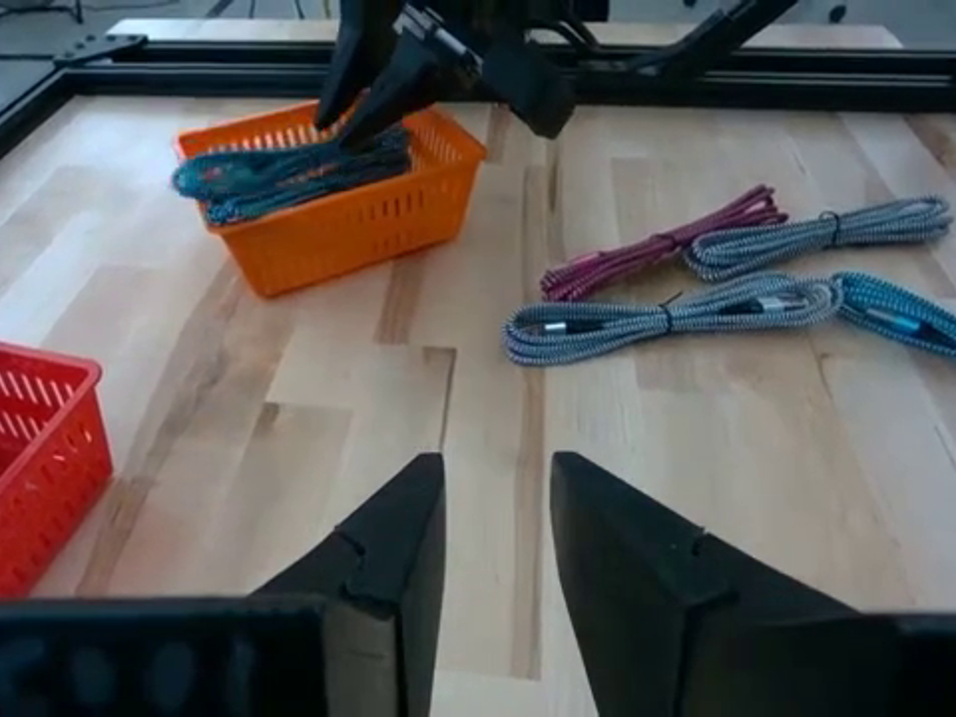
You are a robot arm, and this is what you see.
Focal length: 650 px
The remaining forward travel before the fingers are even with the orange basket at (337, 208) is 0.238 meters.
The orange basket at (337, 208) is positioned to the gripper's left.
